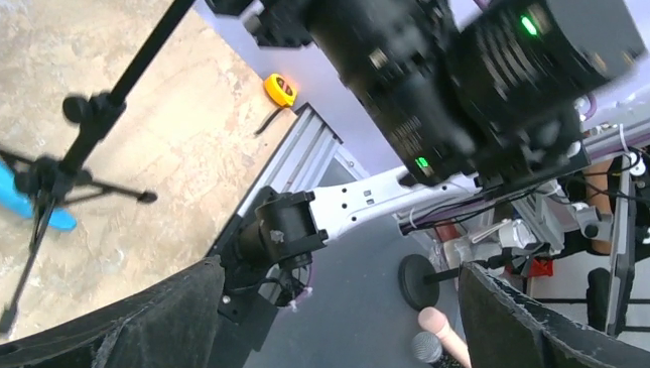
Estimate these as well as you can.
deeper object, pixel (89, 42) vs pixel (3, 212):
pixel (89, 42)
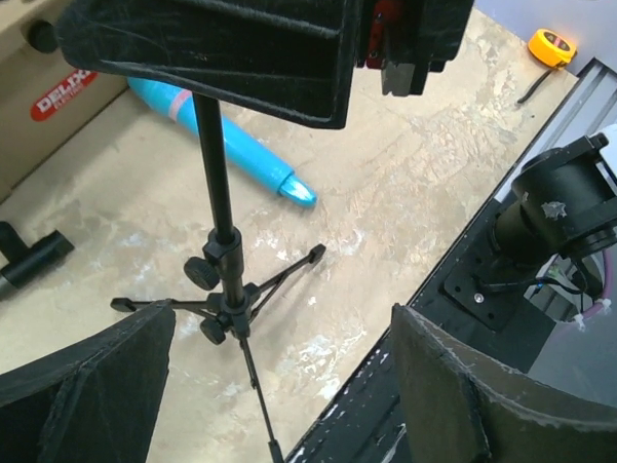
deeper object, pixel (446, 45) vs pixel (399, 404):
pixel (399, 404)
